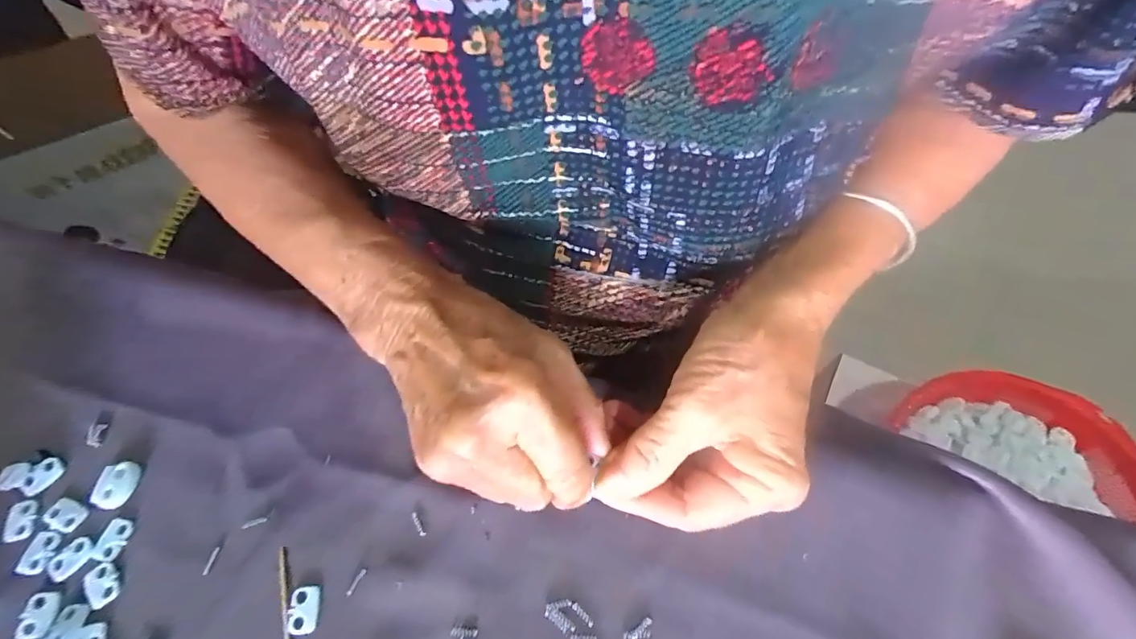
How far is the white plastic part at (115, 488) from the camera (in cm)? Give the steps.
Edges: (130, 461), (101, 509)
Real size ≈ 2.7 cm
Size in pixels = √((130 − 101)² + (509 − 461)²) = 56 px
Focal length ≈ 510 px
Distance = focal length × real size / size in pixels = 510 × 2.7 / 56 = 24.6 cm
